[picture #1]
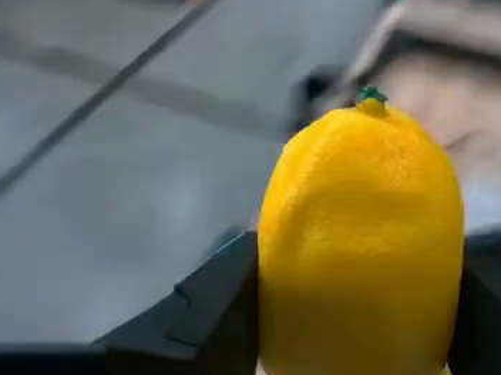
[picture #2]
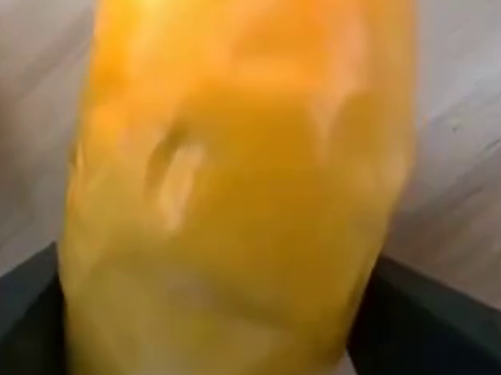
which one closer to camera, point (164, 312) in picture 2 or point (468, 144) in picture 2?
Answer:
Point (164, 312) in picture 2.
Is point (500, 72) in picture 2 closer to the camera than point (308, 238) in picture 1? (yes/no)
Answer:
No.
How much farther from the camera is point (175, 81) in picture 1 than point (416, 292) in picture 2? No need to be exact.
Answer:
203 cm.
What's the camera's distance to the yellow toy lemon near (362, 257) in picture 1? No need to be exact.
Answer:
8 cm.
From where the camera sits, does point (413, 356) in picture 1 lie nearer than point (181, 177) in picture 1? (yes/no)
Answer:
Yes.
